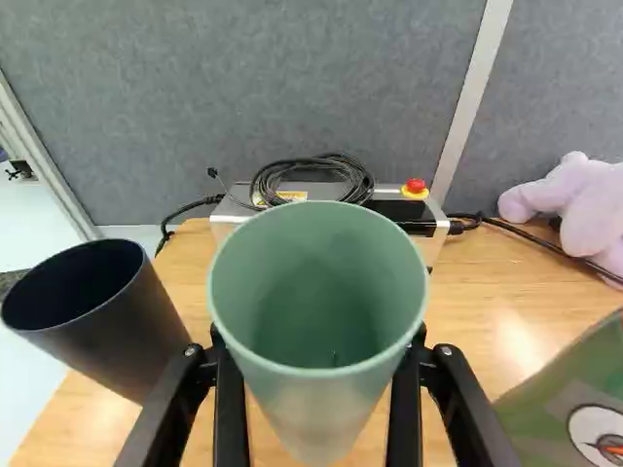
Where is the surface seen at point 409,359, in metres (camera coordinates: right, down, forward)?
(0.044, 0.058, 0.114)

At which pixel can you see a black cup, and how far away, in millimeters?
[107, 315], 146 millimeters

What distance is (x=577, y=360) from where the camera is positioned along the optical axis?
0.13 meters

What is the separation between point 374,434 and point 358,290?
18.4 cm

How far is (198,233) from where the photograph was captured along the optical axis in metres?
0.48

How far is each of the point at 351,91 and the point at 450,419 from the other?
47.1 cm

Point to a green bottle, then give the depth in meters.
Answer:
[566,418], 0.132 meters

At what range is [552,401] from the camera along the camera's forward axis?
14.2 centimetres

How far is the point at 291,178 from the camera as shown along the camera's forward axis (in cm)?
48.5

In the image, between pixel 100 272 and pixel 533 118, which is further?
pixel 533 118

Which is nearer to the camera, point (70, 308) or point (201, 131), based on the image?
point (70, 308)

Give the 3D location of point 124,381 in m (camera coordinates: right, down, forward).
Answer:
(-0.160, 0.113, 0.184)

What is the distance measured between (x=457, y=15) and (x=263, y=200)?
0.42 metres

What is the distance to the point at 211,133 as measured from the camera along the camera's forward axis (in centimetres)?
45.4

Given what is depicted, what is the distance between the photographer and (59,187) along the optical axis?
48.7 cm

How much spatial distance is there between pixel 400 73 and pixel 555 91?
29.7 centimetres

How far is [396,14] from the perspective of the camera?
35.0cm

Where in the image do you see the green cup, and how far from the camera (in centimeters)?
(316,291), 15.2 centimeters

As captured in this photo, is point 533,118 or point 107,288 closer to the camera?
point 107,288

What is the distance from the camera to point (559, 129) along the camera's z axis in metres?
0.45

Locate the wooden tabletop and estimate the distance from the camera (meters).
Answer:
[493,332], 0.311 meters
